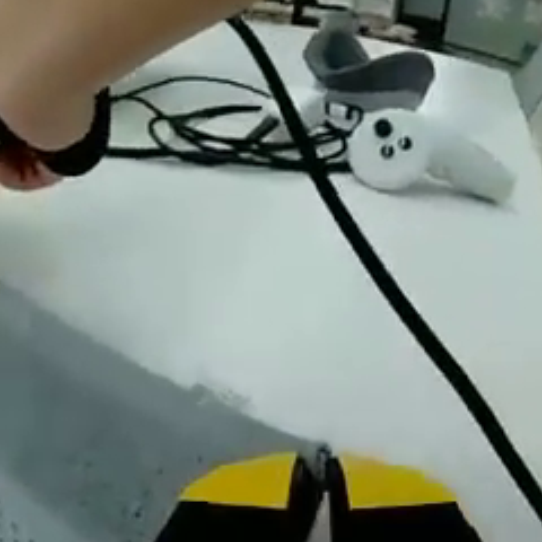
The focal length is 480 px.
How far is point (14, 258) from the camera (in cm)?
21.3
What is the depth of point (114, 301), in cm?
20.4
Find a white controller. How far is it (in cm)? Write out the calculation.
Pixel: (400, 150)
Endpoints: (348, 145), (498, 161)
Span in pixels = √((498 - 348)² + (161 - 145)²) = 151 px
Actual span ≈ 12.1 cm
Distance from the camera = focal length × actual span / span in pixels = 480 × 12.1 / 151 = 38.5 cm
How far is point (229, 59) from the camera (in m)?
0.758
